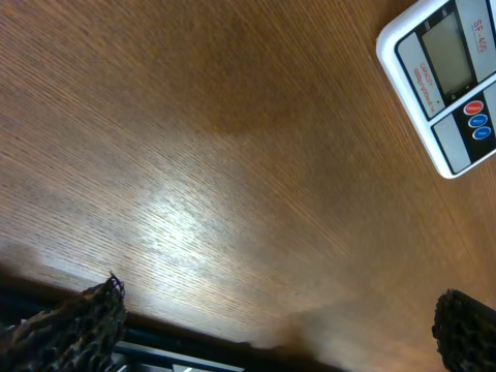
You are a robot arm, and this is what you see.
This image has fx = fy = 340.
Operator: Would turning the camera right swing it toward or away from the scale seen at x=467, y=50?
Robot: toward
Operator: As the camera sees it, are both 'the gripper isn't left of the display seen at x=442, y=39' and 'the display isn't right of the gripper' true?
Robot: no
